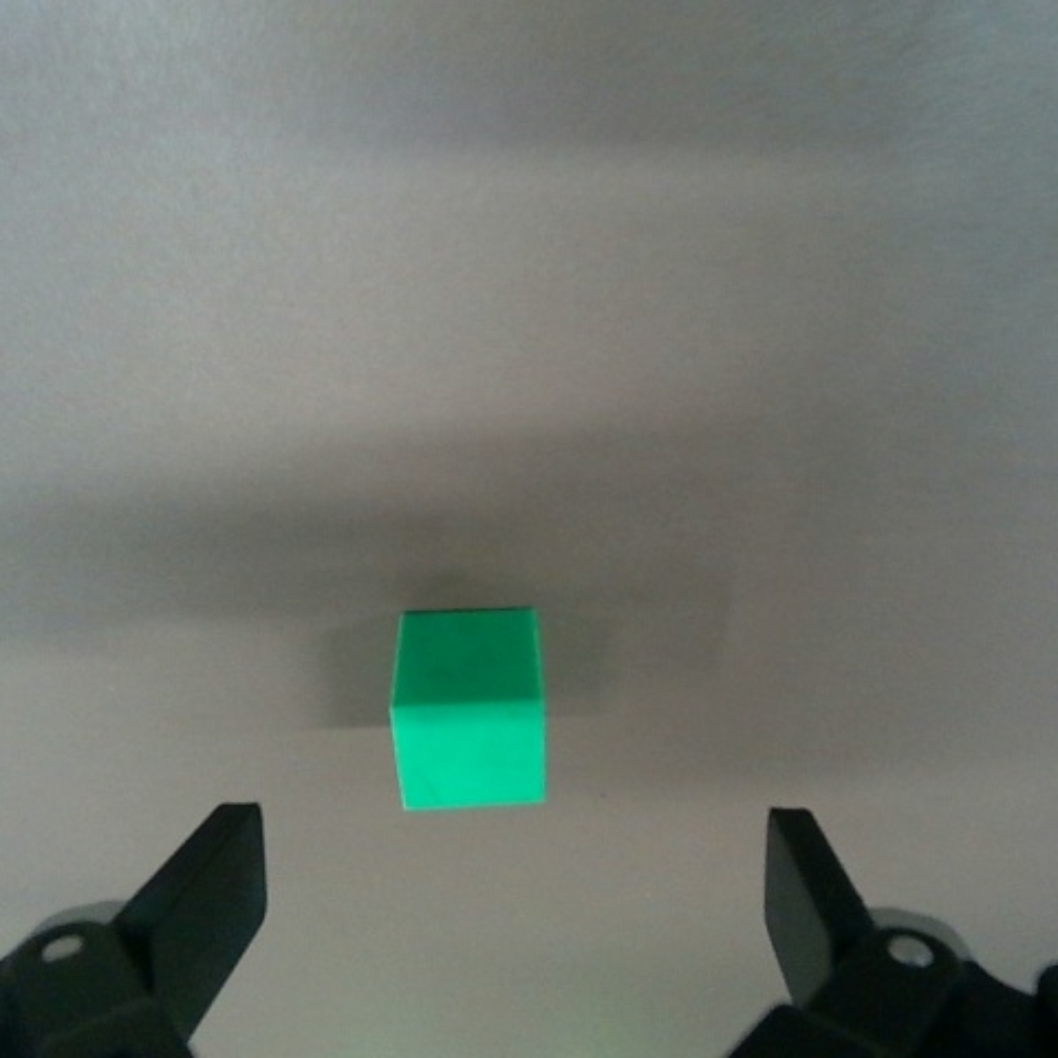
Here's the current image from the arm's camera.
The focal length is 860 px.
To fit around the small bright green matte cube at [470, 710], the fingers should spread 0.032 metres.
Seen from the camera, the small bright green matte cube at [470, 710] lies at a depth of 0.178 metres.
